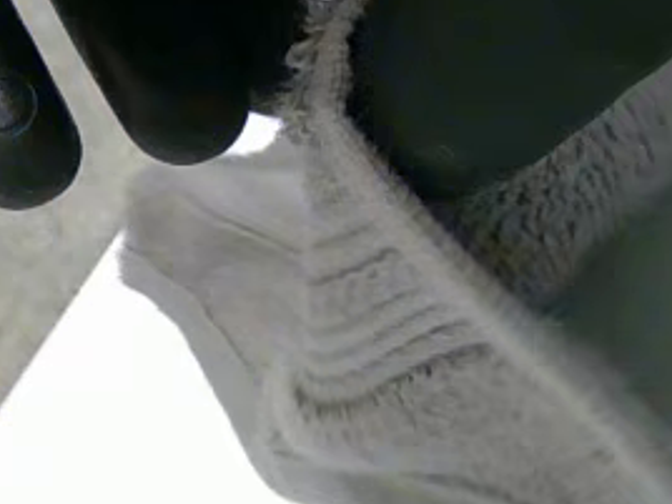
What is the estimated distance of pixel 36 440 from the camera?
55.3 centimetres

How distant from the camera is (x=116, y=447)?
47.5 cm

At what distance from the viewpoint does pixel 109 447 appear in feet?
1.580

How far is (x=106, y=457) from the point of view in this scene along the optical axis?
47.7 cm

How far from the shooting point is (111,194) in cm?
64.4
